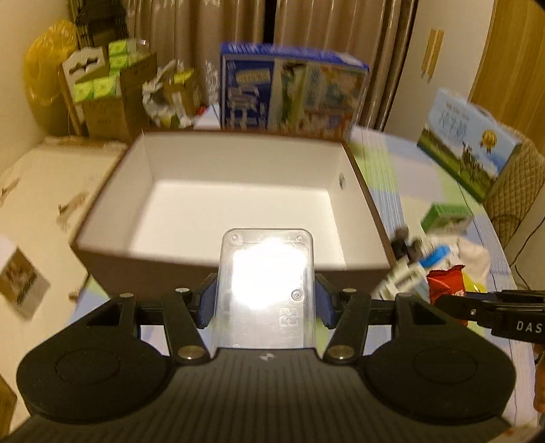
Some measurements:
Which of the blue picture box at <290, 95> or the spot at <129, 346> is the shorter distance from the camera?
Looks like the spot at <129, 346>.
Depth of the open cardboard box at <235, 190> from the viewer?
Roughly 0.450 m.
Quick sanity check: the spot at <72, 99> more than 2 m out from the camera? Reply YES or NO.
NO
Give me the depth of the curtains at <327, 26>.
Maybe 1.094 m.
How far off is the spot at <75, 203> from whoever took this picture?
That's 0.739 m.
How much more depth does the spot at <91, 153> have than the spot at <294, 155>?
Roughly 0.537 m farther from the camera.
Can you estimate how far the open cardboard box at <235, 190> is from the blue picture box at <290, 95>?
0.203 m
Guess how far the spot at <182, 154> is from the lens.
Close to 0.403 m.
